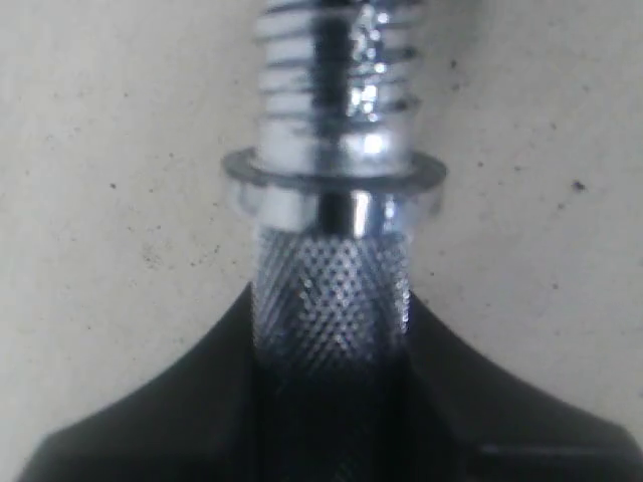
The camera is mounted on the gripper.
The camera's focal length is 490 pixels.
Question: Give me the range from the camera to point (52, 271).
Answer: 18.6 cm

Question: Tell me the distance from the viewpoint to point (635, 376).
Answer: 10.6 cm

Question: Tell me the distance from the camera to point (310, 64).
Answer: 7.9 cm

Question: Estimate depth: point (629, 202).
Answer: 9.9 cm

Question: How far off is point (86, 353) from whoever took this picture?
Answer: 19.0 cm

Question: Compute the depth of point (311, 84) in camera coordinates.
Answer: 7.9 cm

Question: In this image, is point (365, 161) over 13 cm away from the camera? Yes or no?
Answer: no

